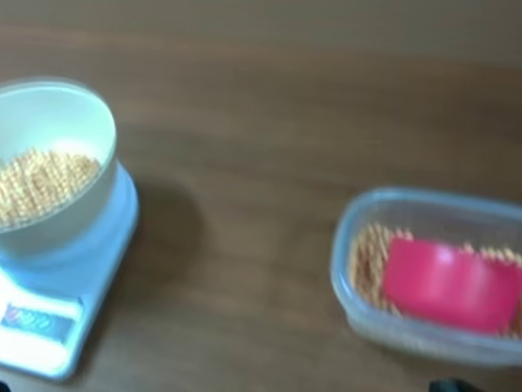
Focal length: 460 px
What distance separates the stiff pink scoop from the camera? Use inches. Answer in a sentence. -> The stiff pink scoop appears at a camera distance of 11.0 inches.
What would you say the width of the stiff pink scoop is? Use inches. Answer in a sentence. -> Measured across, the stiff pink scoop comes to 1.9 inches.
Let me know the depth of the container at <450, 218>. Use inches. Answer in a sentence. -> The camera sees the container at <450, 218> at a depth of 13.9 inches.
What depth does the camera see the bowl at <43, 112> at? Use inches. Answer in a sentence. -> From the lens, the bowl at <43, 112> is about 16.9 inches away.
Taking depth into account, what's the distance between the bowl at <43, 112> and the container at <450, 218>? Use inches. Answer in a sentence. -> The real-world distance between the bowl at <43, 112> and the container at <450, 218> is approximately 14.3 inches.
